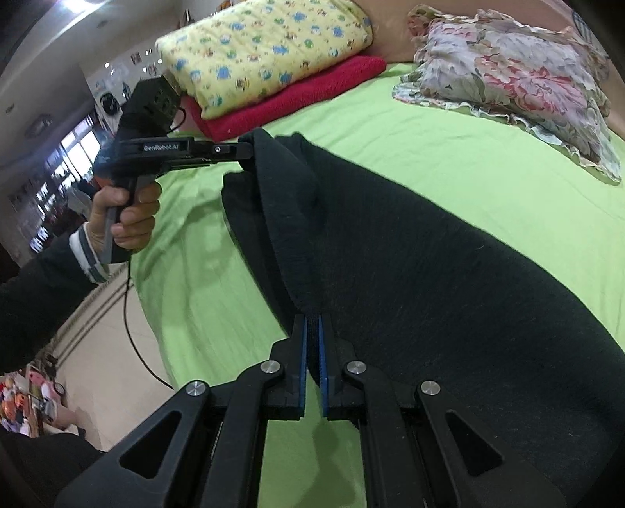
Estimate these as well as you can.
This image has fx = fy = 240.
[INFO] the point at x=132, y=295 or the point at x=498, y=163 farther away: the point at x=132, y=295
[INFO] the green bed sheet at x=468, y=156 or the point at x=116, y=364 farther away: the point at x=116, y=364
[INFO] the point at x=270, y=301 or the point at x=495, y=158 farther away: the point at x=495, y=158
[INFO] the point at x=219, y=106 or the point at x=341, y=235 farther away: the point at x=219, y=106
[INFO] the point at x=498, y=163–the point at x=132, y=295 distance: 1897 mm
